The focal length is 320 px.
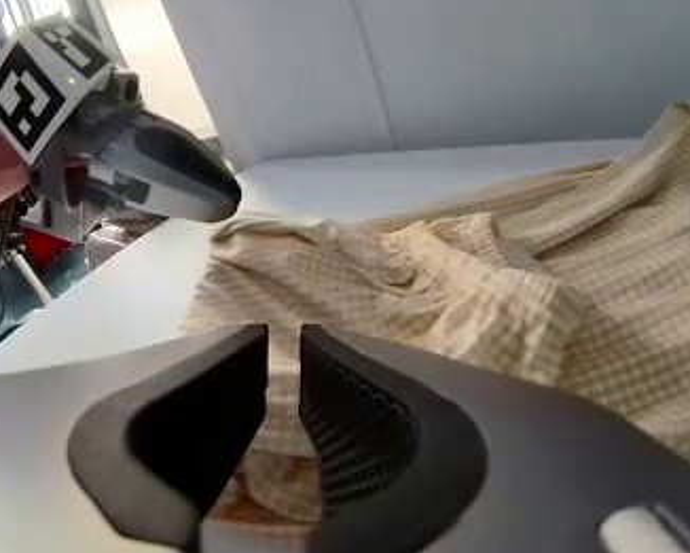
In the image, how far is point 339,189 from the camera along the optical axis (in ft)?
1.360

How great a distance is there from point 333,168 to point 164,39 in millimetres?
1008

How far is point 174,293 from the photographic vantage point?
0.324 m

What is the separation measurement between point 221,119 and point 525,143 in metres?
0.570

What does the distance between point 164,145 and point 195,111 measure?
1.061 meters

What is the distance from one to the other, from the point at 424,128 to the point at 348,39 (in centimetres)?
18.3

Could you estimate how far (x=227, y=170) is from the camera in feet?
0.798

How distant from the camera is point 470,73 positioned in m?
0.371

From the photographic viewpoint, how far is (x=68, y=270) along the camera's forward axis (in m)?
2.102

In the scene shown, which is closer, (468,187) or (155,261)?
(468,187)

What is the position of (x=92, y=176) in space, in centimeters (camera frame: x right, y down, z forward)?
(-16.4, -5.5, 16.2)

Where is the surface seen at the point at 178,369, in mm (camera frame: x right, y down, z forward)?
(-41, 26, 77)

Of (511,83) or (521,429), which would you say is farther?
(511,83)

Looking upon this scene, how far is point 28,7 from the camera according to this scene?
34.60 inches

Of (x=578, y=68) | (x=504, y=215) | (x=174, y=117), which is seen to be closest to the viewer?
(x=504, y=215)

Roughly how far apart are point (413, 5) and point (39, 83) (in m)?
0.440

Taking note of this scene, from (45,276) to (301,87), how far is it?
301.6 centimetres

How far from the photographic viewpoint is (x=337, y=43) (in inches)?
15.91

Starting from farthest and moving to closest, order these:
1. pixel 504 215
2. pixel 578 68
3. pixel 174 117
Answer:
pixel 174 117
pixel 578 68
pixel 504 215

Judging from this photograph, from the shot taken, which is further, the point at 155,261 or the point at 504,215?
the point at 155,261

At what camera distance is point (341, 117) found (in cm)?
49.5

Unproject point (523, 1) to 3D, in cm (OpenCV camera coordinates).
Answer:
(24.0, -31.0, 27.9)

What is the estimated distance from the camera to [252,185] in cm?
52.6
